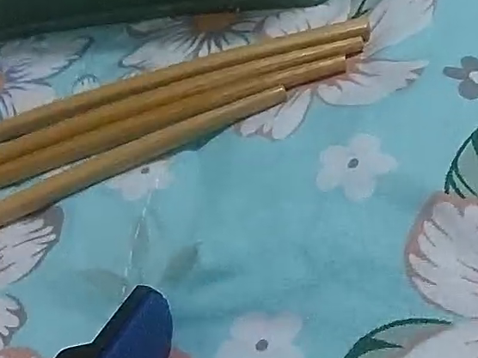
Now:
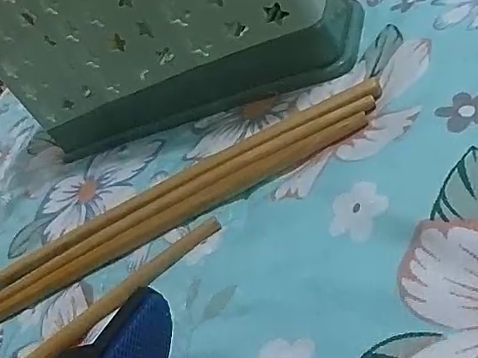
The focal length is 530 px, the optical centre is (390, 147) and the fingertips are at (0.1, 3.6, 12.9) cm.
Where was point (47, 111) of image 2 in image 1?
out of view
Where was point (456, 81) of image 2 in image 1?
[463, 42]
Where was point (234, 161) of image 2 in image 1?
[193, 81]
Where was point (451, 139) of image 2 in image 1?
[464, 105]
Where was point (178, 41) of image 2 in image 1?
out of view
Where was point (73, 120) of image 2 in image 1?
out of view
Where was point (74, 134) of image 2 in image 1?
out of view
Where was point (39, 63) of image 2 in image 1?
out of view
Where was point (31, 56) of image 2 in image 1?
out of view
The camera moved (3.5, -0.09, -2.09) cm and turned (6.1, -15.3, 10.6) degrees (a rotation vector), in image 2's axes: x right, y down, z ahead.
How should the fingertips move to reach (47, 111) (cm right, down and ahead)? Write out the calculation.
Match in image 1: out of view, so can't triangulate
Depth by eye: about 23.5 cm
Right of the camera: about -17.9 cm
Down from the camera: about -1.9 cm
From the fingertips = (right, down, depth) - fingertips = (-17.9, -1.9, 23.5) - (0.1, 3.6, 12.9) = (-18.0, -5.5, 10.6) cm
Is that point where the fingertips would close? no
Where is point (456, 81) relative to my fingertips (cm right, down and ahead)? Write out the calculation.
Match in image 1: (463, 42)
Lens distortion: small
Corrected for the turn = (463, 42) rotated by (-6.1, 15.3, -10.6) degrees = (596, 69)
Parallax in x = 596 - 456 = 140 px
Pixels from centre = 596 - 390 = 206 px
Depth = (focal length * move right - pixels from centre * move ahead) / parallax = (530 * 3.5 - 206 * (-2.09)) / 140 = (1855 - (-430.54)) / 140 = 2285.54 / 140 = 16.3 cm
Right of the camera = (x - centre x) * depth / focal length = (456 - 390) * 16.3 / 530 = 2.0 cm
Down from the camera = (y - centre y) * depth / focal length = (81 - 147) * 16.3 / 530 = -2.0 cm
From the fingertips = (right, down, depth) - fingertips = (2.0, -2.0, 16.3) - (0.1, 3.6, 12.9) = (1.9, -5.6, 3.4) cm
Is that point where the fingertips would close? no
